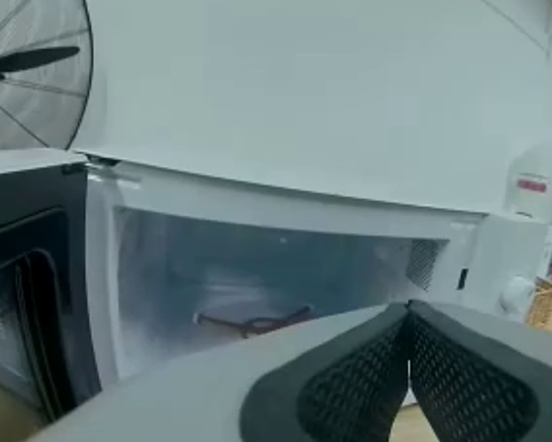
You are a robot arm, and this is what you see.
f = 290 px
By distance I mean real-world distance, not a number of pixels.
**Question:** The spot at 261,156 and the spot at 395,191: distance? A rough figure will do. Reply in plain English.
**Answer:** The segment joining the spot at 261,156 and the spot at 395,191 has a length of 64 cm.

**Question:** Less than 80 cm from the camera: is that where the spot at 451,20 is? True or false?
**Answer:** False.

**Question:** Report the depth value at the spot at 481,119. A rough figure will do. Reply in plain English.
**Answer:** The z-distance from the camera to the spot at 481,119 is 128 cm.

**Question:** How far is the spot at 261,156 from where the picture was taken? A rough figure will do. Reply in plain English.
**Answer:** Along the camera's viewing axis, the spot at 261,156 is 116 cm out.

